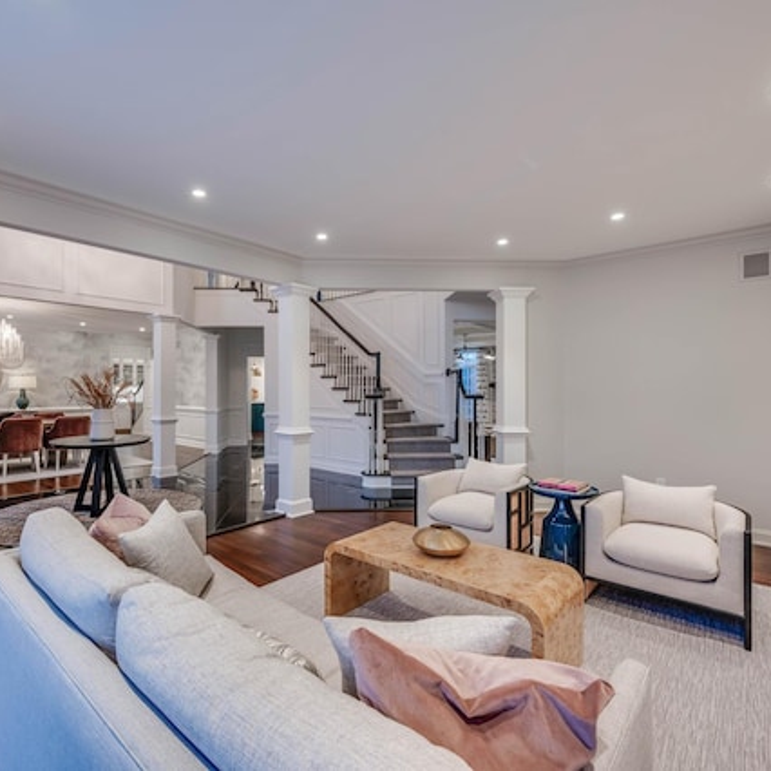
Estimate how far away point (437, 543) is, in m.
2.414
